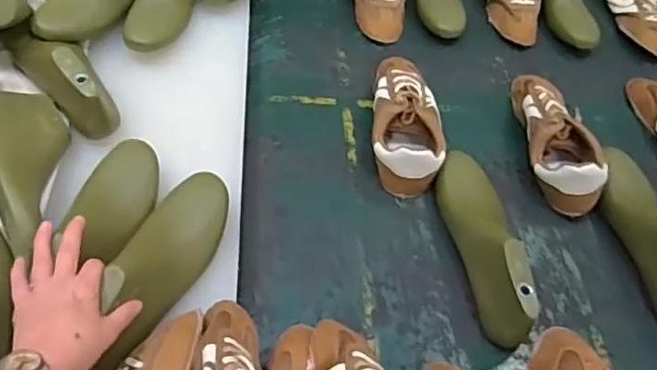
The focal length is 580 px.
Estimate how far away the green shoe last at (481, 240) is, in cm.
70.6
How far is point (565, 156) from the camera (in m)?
0.790
